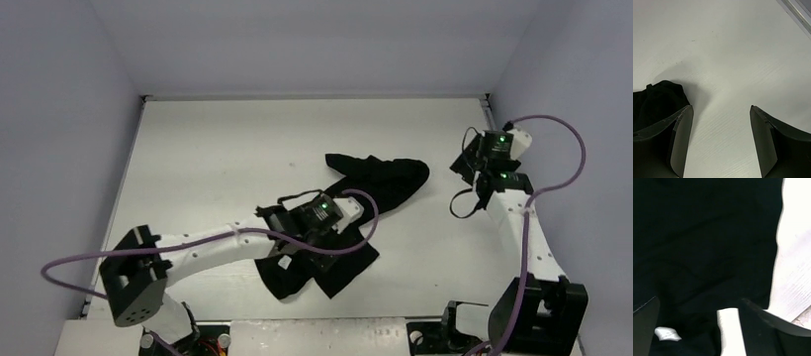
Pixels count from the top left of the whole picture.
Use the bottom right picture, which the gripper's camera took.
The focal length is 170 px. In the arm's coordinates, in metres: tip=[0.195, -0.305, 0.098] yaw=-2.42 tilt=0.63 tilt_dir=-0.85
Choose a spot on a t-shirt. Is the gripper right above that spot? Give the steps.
T-shirt: at (680, 241)
Going straight down, the gripper lands at: (699, 280)
Gap right in the picture ≈ -0.025 m
Gap up in the picture ≈ 0.052 m
Picture right, in the arm's axes = (cos(yaw), sin(yaw)) = (cos(-2.42), sin(-2.42)) = (-0.751, -0.661)
Picture up, in the arm's axes = (-sin(yaw), cos(yaw)) = (0.661, -0.751)
Move = gap right · picture right + gap up · picture up = -0.025 · (-0.751, -0.661) + 0.052 · (0.661, -0.751) = (0.053, -0.023) m
Target = tip + move = (0.195, -0.305) + (0.053, -0.023) = (0.248, -0.328) m
Distance to move = √(0.053² + (-0.023)²) = 0.058 m
Lined up (within 0.02 m)? 0.058 ≥ 0.02, so no
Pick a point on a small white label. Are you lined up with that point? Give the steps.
Small white label: at (666, 335)
Going straight down, the gripper lands at: (699, 280)
Gap right in the picture ≈ -0.052 m
Gap up in the picture ≈ -0.086 m
Picture right, in the arm's axes = (cos(yaw), sin(yaw)) = (cos(-2.42), sin(-2.42)) = (-0.751, -0.661)
Picture up, in the arm's axes = (-sin(yaw), cos(yaw)) = (0.661, -0.751)
Move = gap right · picture right + gap up · picture up = -0.052 · (-0.751, -0.661) + (-0.086) · (0.661, -0.751) = (-0.018, 0.099) m
Target = tip + move = (0.195, -0.305) + (-0.018, 0.099) = (0.177, -0.206) m
Distance to move = √((-0.018)² + 0.099²) = 0.101 m
Lined up (within 0.02 m)? 0.101 ≥ 0.02, so no
